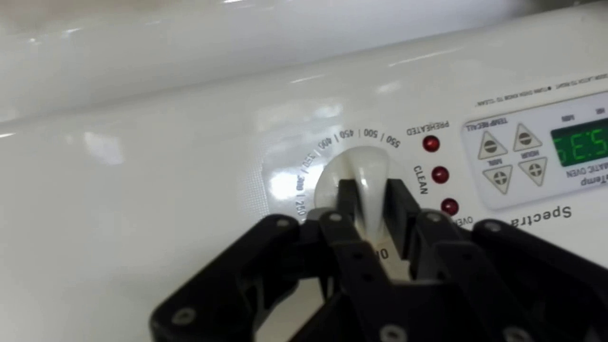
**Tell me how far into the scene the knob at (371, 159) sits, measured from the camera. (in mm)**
173 mm

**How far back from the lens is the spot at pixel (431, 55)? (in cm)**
19.8 cm

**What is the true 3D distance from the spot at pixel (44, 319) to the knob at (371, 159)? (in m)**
0.183 m

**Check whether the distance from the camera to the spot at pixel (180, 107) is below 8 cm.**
no

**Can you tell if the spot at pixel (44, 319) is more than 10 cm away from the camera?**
yes

